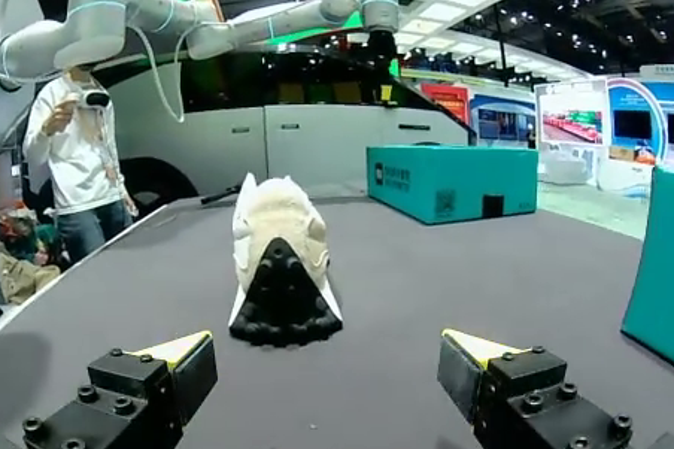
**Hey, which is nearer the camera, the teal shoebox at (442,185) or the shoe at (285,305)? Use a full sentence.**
When the teal shoebox at (442,185) and the shoe at (285,305) are compared by distance to the camera, the closer is the shoe.

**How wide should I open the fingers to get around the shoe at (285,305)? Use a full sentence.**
Side to side, the width of the shoe at (285,305) is about 7.4 cm.

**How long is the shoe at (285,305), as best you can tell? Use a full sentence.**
From one end to the other, the shoe at (285,305) is roughly 12.8 cm.

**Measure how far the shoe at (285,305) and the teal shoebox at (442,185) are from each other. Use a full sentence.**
The segment joining the shoe at (285,305) and the teal shoebox at (442,185) has a length of 41.5 cm.

